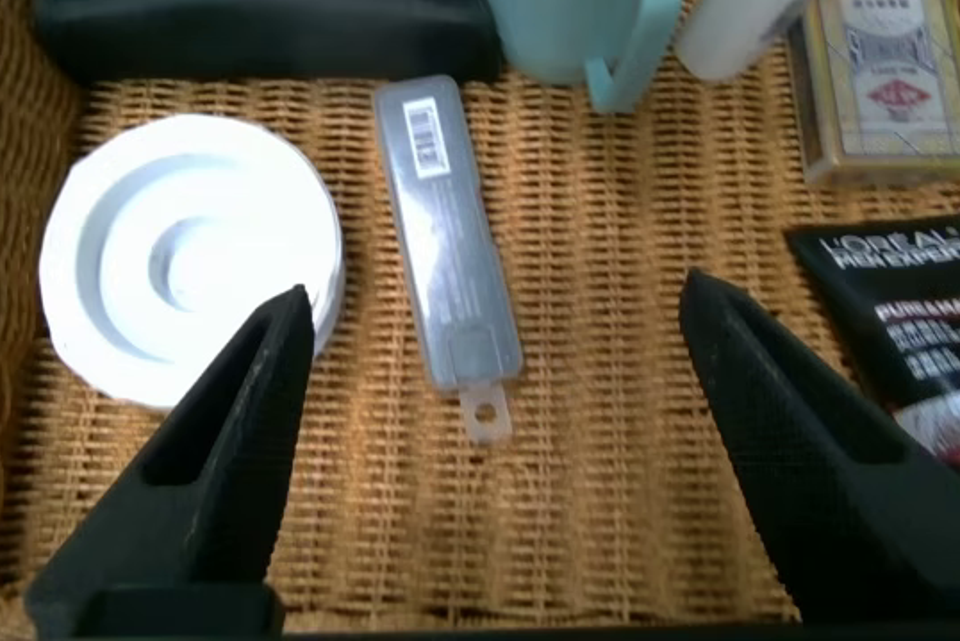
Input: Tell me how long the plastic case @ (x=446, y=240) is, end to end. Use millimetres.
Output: My estimate is 145 mm.
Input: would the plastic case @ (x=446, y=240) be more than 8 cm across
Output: No.
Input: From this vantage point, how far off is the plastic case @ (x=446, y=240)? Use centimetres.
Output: Roughly 21.7 cm from the viewpoint.
